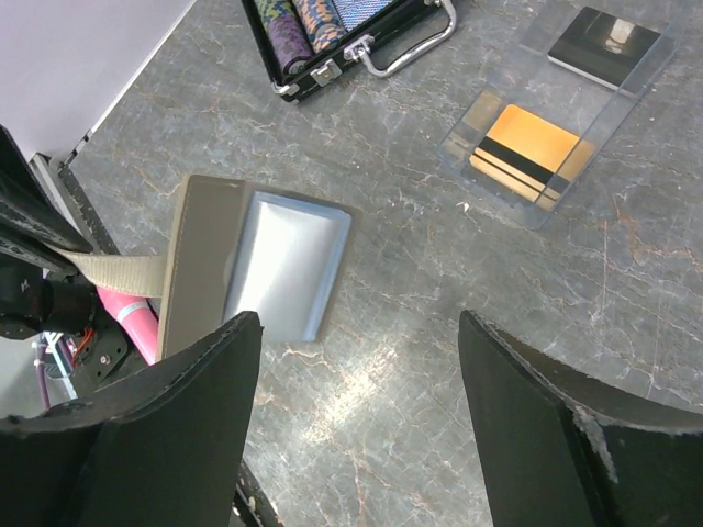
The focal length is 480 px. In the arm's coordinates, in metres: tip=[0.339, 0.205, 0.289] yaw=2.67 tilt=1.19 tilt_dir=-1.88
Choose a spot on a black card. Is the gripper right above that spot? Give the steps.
Black card: at (603, 44)
Where the gripper would land: (492, 368)
Error right in the picture ≈ 0.118 m
Error up in the picture ≈ 0.269 m
Picture right, in the arm's axes = (cos(yaw), sin(yaw)) = (cos(2.67), sin(2.67)) = (-0.891, 0.454)
Picture up, in the arm's axes = (-sin(yaw), cos(yaw)) = (-0.454, -0.891)
Move = error right · picture right + error up · picture up = 0.118 · (-0.891, 0.454) + 0.269 · (-0.454, -0.891) = (-0.227, -0.186) m
Goal = tip + move = (0.339, 0.205) + (-0.227, -0.186) = (0.112, 0.019) m
Distance to move = √((-0.227)² + (-0.186)²) = 0.293 m
Lined up (within 0.02 m)? 0.293 ≥ 0.02, so no
